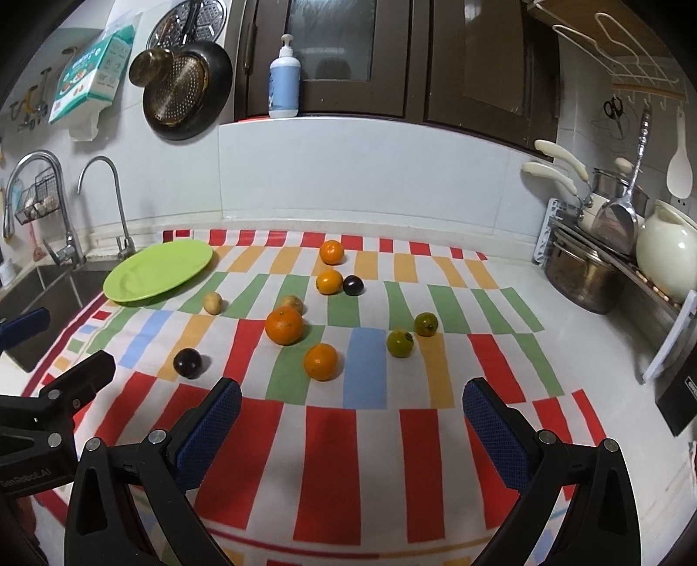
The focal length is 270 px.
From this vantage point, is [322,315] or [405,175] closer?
[322,315]

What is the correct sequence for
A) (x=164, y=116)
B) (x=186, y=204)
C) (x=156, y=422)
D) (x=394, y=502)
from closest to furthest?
(x=394, y=502) < (x=156, y=422) < (x=164, y=116) < (x=186, y=204)

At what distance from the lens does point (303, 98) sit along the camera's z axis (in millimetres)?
433

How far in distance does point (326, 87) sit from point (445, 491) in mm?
647

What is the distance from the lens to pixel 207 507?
0.412 feet

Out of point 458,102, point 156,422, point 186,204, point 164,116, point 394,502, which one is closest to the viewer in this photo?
point 394,502

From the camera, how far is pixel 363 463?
0.572 ft

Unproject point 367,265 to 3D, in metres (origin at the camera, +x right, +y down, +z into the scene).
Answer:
(0.024, -0.056, 0.443)

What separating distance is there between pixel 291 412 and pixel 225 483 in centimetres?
8.5

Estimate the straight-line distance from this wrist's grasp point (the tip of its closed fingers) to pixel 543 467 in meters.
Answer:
0.096

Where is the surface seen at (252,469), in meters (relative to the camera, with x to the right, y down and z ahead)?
(-0.074, 0.126, 0.159)

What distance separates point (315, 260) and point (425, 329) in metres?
0.239

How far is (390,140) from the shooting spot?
0.430 meters

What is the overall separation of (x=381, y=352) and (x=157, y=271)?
40.6cm

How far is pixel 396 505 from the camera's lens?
145 mm

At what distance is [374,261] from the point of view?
1.506ft

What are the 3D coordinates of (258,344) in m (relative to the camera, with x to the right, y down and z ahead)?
(-0.102, 0.048, 0.274)

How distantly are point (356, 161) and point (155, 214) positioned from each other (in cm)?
48.4

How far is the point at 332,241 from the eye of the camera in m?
0.431

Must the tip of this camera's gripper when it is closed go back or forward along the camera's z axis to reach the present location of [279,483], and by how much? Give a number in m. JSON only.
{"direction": "forward", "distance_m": 0.025}

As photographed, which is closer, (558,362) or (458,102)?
(558,362)

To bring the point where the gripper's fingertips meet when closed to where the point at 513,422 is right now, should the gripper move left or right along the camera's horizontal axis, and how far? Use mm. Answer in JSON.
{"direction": "right", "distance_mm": 52}

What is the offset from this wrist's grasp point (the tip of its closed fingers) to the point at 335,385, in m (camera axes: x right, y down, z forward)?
(-0.017, 0.042, 0.107)

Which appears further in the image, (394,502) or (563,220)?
(563,220)

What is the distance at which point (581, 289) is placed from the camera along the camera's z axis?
0.379m

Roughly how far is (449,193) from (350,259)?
9.71 inches

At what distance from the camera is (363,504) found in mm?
146
